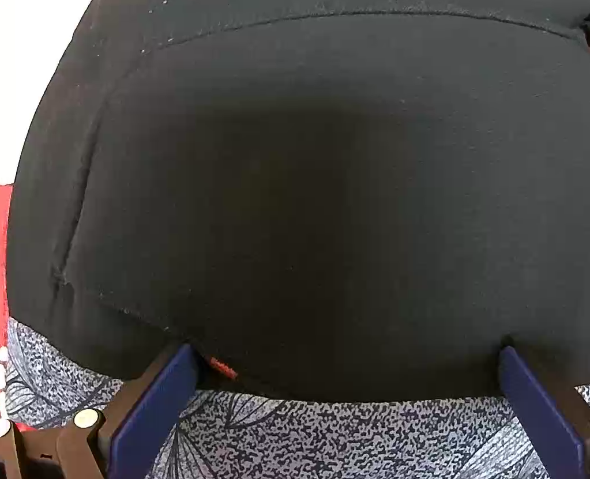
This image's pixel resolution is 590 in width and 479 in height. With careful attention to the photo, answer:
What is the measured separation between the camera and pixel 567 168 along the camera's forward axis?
0.317 ft

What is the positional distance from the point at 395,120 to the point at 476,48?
0.155ft

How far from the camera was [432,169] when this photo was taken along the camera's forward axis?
0.105 meters

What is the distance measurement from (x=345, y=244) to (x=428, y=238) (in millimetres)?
26

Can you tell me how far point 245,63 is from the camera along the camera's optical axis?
0.124m

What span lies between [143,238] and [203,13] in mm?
102

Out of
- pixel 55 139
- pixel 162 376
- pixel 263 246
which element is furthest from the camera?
pixel 55 139

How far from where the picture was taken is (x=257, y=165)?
116 millimetres

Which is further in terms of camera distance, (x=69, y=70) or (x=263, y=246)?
(x=69, y=70)

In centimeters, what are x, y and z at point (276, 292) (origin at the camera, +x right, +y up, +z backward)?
(-0.6, -1.6, -11.0)

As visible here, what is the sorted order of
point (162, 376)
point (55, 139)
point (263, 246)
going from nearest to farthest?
point (162, 376) → point (263, 246) → point (55, 139)

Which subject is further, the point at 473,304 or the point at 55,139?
the point at 55,139

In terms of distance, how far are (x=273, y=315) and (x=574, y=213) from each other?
10.8cm

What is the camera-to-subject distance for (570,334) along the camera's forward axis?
0.091 meters

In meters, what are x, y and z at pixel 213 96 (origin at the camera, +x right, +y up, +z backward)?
(-0.032, 0.053, -0.124)

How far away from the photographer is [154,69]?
0.133 metres

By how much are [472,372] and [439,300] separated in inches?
1.07

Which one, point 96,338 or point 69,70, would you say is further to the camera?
point 69,70

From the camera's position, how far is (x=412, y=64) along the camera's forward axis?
0.111m

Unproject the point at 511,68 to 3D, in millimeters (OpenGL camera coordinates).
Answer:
(78, 65, -104)

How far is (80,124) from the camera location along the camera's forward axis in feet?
0.453

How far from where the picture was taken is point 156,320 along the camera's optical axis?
0.117 m

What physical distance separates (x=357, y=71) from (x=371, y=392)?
109 mm
